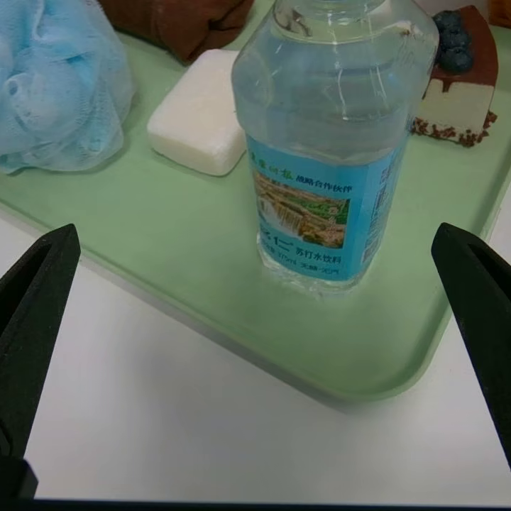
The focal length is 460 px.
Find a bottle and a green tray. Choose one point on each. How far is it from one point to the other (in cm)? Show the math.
Bottle: at (332, 68), depth ≈ 13.1 cm
Green tray: at (165, 218), depth ≈ 28.0 cm
Gap across the image ≈ 7.0 cm
Depth gap = 28.0 - 13.1 = 14.9 cm
Straight-line distance = sqrt(gap across the image^2 + depth gap^2) = sqrt(7.0^2 + 14.9^2) = 16.5 cm
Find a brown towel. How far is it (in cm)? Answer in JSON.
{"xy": [187, 25], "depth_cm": 32.0}
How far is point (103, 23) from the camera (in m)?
0.276
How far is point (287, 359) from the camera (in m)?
0.226
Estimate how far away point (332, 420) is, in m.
0.211
